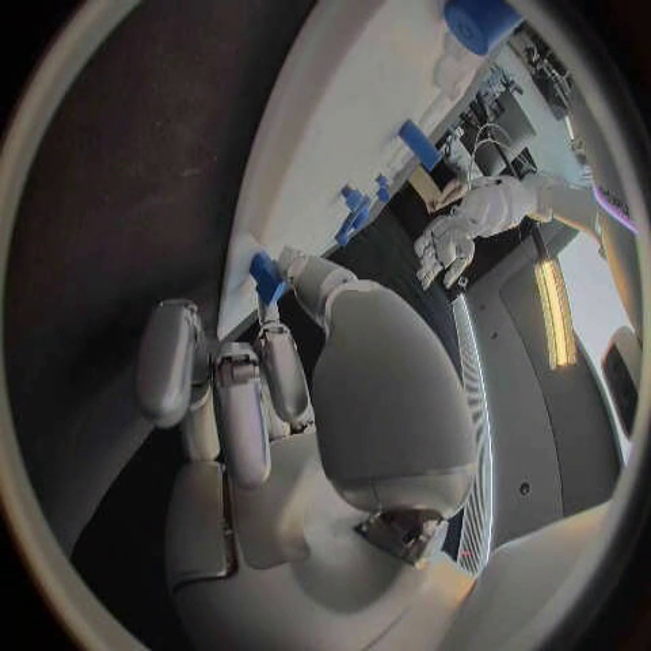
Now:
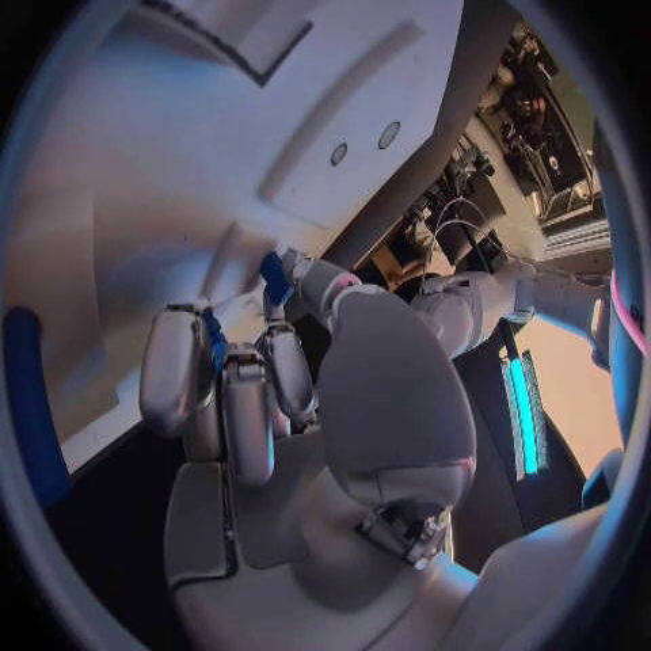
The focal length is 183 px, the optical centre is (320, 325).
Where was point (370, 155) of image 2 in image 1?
[446, 105]
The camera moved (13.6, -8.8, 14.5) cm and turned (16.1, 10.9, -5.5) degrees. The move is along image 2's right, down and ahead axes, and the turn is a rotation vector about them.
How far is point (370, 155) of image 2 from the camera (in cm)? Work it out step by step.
In image 1: (446, 105)
Lens distortion: too large to triangulate
Depth by eye ≈ 11.4 cm
